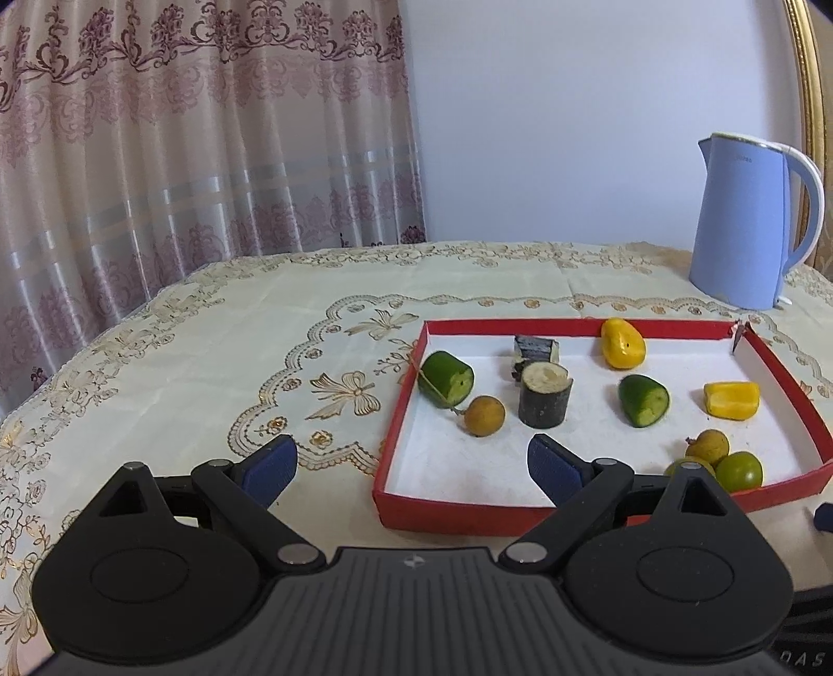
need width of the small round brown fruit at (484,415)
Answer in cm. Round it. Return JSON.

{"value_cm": 3}

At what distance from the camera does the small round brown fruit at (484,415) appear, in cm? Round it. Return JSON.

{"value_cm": 24}

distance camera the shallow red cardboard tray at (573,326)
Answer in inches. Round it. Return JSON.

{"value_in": 12}

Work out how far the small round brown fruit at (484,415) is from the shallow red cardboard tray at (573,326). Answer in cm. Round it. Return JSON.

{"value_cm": 13}

